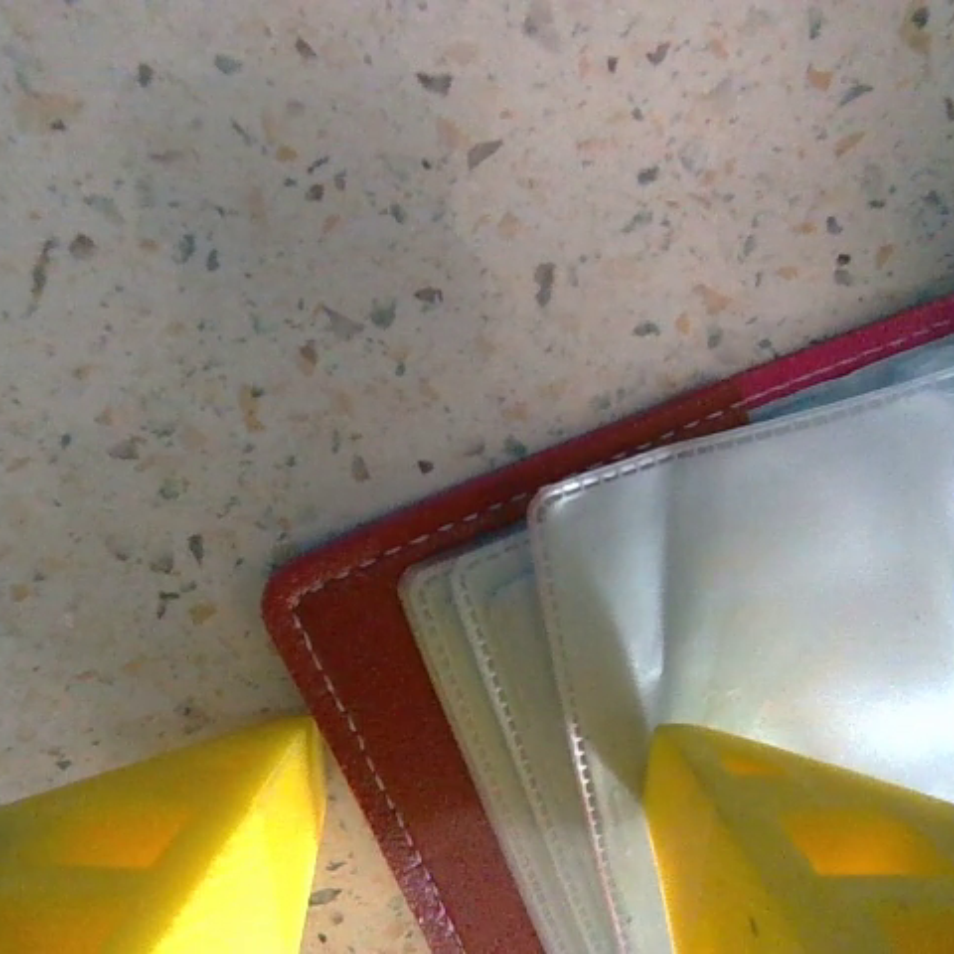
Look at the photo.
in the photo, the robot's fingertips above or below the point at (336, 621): Below
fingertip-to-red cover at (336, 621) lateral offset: Left: 17 millimetres
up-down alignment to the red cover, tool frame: Up: 20 millimetres
